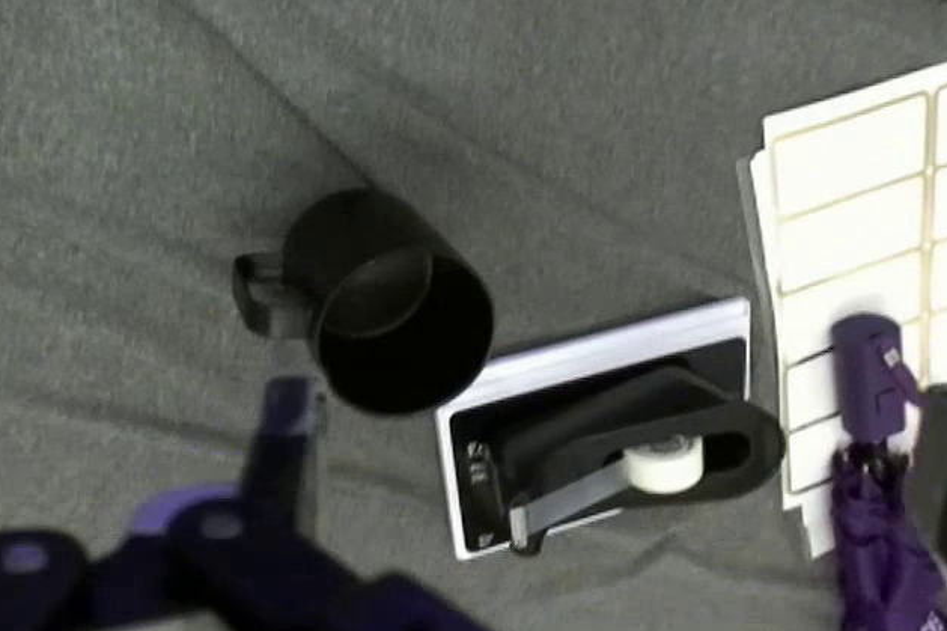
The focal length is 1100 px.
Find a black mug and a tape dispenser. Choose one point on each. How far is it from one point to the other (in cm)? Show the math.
Black mug: pixel (393, 312), depth ≈ 53.8 cm
Tape dispenser: pixel (648, 449), depth ≈ 57.3 cm
Offset across the image ≈ 14.9 cm
Depth offset = 57.3 − 53.8 = 3.5 cm
Distance = √(offset across the image² + depth offset²) = √(14.9² + 3.5²) = 15.3 cm
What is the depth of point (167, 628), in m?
0.111
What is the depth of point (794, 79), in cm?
58.2
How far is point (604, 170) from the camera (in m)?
0.573
